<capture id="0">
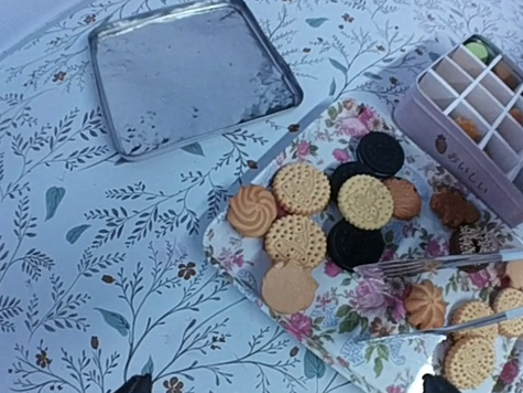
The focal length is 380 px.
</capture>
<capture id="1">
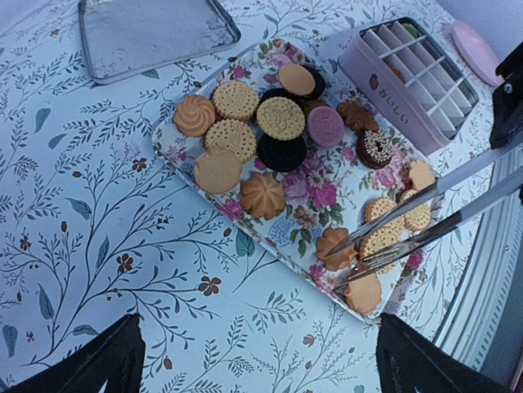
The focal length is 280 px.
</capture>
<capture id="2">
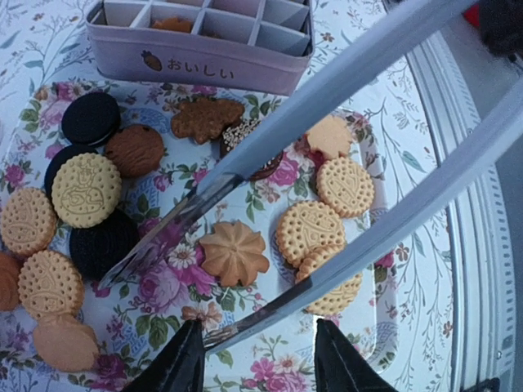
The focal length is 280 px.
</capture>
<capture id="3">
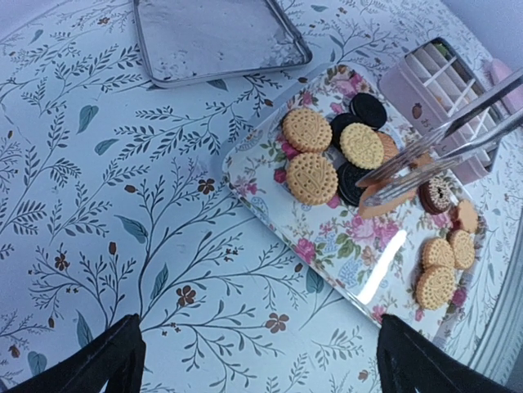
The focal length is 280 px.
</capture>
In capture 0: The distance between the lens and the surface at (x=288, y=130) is 0.347 meters.
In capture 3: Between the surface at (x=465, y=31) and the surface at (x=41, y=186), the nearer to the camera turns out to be the surface at (x=41, y=186).
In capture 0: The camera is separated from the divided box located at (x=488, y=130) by 0.321 meters.
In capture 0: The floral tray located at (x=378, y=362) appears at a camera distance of 0.266 meters.
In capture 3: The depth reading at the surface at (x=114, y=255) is 0.194 meters.
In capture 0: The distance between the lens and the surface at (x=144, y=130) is 0.324 meters.
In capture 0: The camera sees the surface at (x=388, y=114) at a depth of 0.372 meters.
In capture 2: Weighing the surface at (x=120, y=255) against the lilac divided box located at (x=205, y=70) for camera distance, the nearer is the surface at (x=120, y=255).
